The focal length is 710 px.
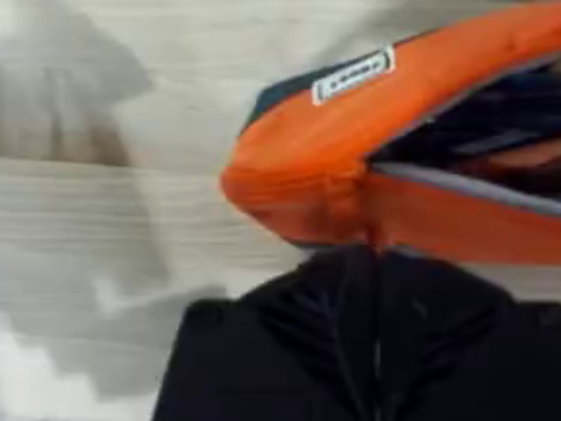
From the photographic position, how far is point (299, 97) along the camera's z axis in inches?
11.89

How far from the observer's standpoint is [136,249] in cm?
36.8

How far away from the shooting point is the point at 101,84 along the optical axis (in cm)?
35.6

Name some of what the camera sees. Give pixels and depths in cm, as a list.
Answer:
- bag [325,163]: 24.2 cm

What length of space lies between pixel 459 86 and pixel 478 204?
41mm

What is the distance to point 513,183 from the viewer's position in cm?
28.7

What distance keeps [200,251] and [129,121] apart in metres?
0.072

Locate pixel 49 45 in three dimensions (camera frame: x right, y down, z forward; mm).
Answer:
(-109, -79, 358)

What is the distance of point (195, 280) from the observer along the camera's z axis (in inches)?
14.35

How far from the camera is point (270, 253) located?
0.353 meters

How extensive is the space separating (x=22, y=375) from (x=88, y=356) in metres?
0.039

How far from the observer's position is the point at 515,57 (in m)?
0.223

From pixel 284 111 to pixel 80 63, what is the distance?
0.117 metres

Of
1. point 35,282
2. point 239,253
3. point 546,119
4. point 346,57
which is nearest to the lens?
point 546,119

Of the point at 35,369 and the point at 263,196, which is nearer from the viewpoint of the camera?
the point at 263,196

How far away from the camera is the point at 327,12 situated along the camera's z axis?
12.84 inches

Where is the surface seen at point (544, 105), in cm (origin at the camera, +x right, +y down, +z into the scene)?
(10.8, -4.3, 27.9)

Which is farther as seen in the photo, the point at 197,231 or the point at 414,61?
the point at 197,231
